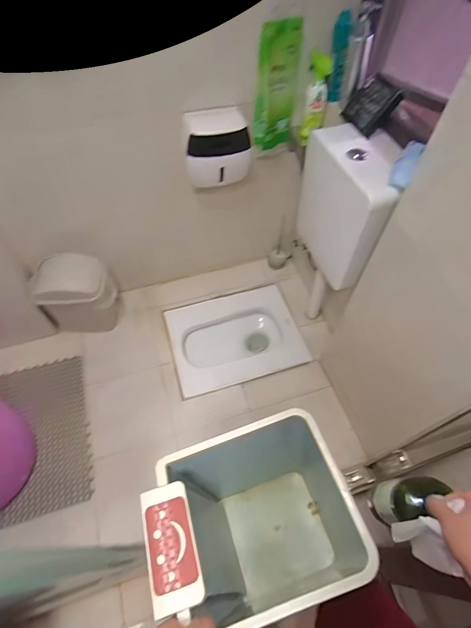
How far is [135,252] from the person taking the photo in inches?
63.46

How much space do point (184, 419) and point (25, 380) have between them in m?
0.66

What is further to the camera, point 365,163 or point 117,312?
point 117,312

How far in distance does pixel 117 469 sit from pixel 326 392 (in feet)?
2.76

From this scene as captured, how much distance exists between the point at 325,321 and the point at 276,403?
0.46 metres

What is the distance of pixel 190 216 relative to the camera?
158.6 centimetres

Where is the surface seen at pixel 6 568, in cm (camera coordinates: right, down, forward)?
(-65.4, 72.6, 97.4)

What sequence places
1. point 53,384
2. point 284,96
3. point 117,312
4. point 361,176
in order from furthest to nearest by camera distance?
1. point 117,312
2. point 53,384
3. point 284,96
4. point 361,176

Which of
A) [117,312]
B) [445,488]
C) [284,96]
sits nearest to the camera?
[445,488]

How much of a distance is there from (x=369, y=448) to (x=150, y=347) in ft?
3.15

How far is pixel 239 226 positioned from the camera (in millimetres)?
1528

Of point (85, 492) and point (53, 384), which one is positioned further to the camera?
point (53, 384)

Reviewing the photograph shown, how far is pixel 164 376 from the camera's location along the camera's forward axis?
55.22 inches

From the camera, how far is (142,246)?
1.61 meters

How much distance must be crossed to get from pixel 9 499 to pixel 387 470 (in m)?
1.25

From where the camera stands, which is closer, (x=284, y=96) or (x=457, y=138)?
(x=457, y=138)

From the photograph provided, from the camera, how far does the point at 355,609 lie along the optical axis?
0.66 meters

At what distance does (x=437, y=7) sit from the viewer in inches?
32.00

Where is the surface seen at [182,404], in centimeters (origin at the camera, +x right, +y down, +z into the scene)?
(-20.8, 35.8, 135.2)

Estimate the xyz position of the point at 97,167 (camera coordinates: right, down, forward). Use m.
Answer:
(-0.610, -0.649, 1.510)

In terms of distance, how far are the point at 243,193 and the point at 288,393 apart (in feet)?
2.81

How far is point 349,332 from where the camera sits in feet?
3.97

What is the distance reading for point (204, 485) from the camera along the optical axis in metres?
0.72
